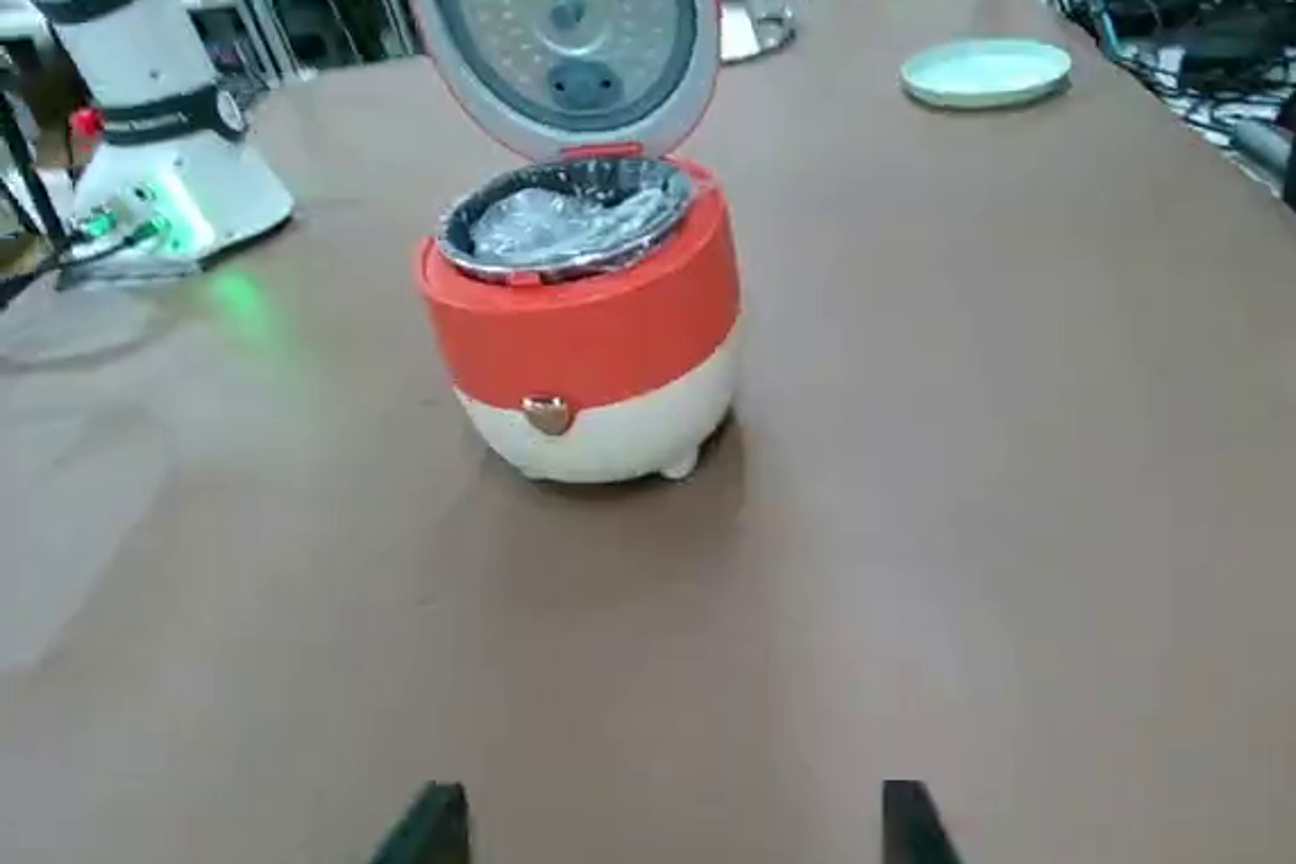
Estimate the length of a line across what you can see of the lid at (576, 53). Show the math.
Actual size ≈ 17.2 cm
Edge pixels: (430, 53), (718, 53)
Size in the image = 718 − 430 = 288 px
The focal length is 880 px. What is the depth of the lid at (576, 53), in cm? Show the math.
Depth = focal length × actual size ÷ size in the image = 880 × 17.2 ÷ 288 = 52.6 cm
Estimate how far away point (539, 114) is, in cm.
52.4
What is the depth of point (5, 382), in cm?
74.8
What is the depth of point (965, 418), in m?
0.55
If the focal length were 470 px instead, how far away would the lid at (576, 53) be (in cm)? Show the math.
Depth = focal length × actual size ÷ size in the image = 470 × 17.2 ÷ 288 = 28.1 cm
